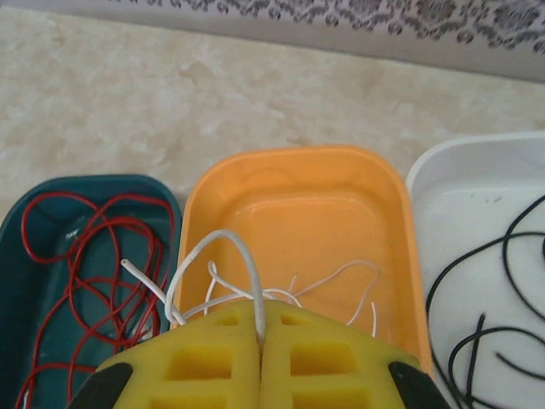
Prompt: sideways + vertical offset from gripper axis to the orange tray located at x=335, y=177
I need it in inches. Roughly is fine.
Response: Aligning the claw with the orange tray located at x=335, y=177 in gripper coordinates takes 3 inches right and 3 inches down.

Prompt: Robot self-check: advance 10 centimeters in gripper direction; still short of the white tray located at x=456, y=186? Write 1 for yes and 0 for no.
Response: 1

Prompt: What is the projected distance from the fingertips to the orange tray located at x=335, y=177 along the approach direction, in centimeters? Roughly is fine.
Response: Roughly 22 centimeters.

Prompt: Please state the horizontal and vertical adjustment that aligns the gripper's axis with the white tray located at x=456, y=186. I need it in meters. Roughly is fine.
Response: The alignment correction needed for the white tray located at x=456, y=186 in the gripper's own frame is 0.16 meters right and 0.08 meters down.

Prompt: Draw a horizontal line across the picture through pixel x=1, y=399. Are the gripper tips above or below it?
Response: In the picture, the gripper tips are above pixel x=1, y=399.

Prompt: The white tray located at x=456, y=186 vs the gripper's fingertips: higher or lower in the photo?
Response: In the photo, the white tray located at x=456, y=186 appears higher than the gripper's fingertips.

